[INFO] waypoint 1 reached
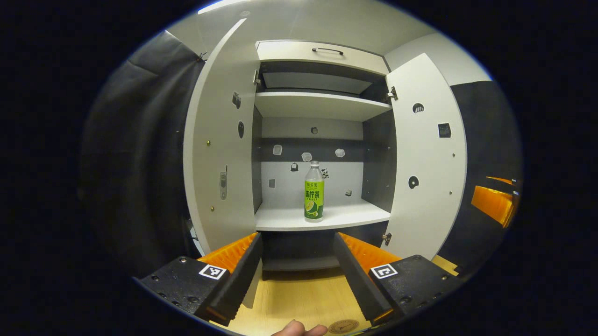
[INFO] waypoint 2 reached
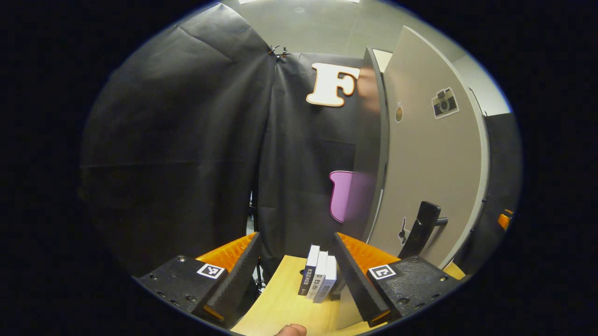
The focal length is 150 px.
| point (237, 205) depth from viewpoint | 507 mm |
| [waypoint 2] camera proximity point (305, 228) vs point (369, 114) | point (369, 114) |
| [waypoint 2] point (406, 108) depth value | 205 mm |
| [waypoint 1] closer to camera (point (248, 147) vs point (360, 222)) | point (248, 147) |
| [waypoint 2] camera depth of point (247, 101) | 474 mm |
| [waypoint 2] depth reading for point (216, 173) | 379 mm |
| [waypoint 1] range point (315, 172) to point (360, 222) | 239 mm |
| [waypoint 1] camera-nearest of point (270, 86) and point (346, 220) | point (346, 220) |
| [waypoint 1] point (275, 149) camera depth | 631 mm |
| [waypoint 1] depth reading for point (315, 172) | 437 mm |
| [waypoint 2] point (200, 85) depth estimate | 256 mm |
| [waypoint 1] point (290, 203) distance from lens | 646 mm |
